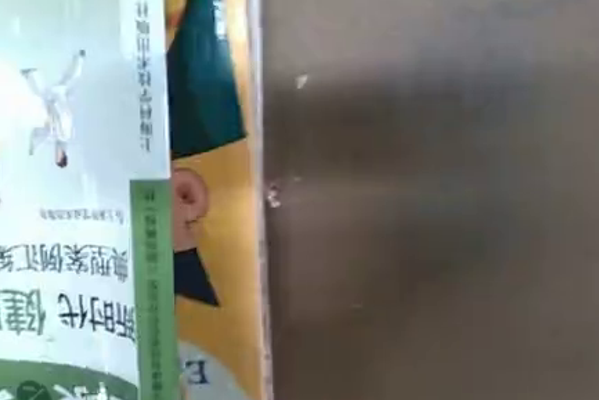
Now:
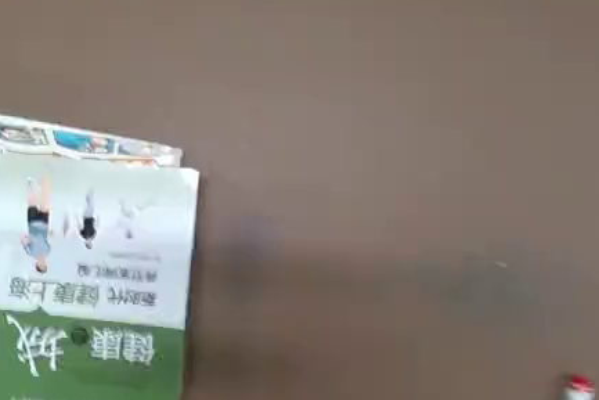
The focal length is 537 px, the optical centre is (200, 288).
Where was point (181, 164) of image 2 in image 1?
out of view
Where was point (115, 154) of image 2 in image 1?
out of view
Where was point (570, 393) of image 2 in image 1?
out of view
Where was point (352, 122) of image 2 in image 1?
out of view
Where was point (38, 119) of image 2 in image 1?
out of view
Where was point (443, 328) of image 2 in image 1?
out of view
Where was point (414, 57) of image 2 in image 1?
out of view
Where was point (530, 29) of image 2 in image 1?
out of view
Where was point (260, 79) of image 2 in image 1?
out of view
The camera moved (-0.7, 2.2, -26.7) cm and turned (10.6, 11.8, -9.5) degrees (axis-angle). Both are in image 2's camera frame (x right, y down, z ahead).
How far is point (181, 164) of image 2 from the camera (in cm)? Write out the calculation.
Same point in image 1: out of view, so can't triangulate
Depth by eye ≈ 45.5 cm
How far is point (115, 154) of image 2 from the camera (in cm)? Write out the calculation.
Same point in image 1: out of view, so can't triangulate
Depth by eye ≈ 43.2 cm
